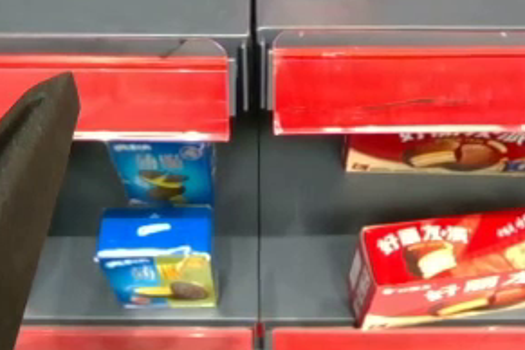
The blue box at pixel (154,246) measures 9 centimeters across.
